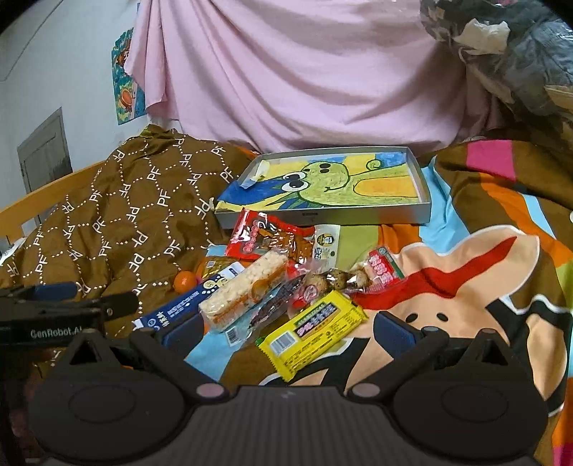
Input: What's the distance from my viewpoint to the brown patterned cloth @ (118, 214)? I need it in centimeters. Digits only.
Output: 44.3
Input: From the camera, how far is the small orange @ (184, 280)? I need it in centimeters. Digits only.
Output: 36.0
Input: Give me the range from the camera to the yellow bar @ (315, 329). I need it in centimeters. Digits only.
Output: 26.0
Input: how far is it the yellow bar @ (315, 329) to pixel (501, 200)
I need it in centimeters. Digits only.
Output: 32.2
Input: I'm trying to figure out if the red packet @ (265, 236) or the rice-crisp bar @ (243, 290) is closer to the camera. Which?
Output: rice-crisp bar
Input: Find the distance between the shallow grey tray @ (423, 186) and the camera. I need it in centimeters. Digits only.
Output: 38.7
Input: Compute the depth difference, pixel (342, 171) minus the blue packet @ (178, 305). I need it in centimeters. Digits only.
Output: 20.6
